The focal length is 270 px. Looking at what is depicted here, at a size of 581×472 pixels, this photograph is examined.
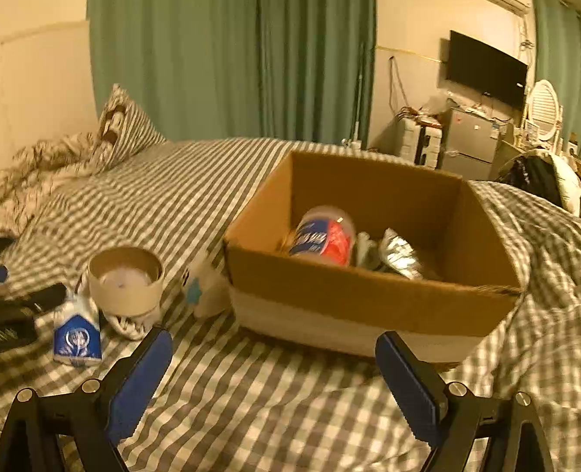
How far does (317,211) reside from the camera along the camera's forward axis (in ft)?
0.908

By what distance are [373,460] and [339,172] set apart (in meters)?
0.289

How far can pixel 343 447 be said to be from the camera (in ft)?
0.467

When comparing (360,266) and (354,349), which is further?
(360,266)

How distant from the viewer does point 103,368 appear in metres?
0.189

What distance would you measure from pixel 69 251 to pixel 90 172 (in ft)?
0.841

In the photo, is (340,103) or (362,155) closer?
(362,155)

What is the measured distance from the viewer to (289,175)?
308mm

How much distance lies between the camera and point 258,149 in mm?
596

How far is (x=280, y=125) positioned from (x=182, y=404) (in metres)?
2.273

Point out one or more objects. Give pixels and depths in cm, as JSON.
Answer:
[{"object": "jar", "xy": [325, 236], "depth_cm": 24.4}]

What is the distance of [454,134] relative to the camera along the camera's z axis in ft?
4.741

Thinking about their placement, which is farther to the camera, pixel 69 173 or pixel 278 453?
pixel 69 173

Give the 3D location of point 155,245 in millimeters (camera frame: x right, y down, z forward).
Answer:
(-189, 11, 342)

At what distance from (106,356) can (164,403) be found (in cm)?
8.4

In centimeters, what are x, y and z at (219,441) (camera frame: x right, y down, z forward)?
(-5.0, 14.9, 14.9)

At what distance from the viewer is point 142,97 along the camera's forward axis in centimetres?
89.4

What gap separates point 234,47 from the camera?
4.884ft
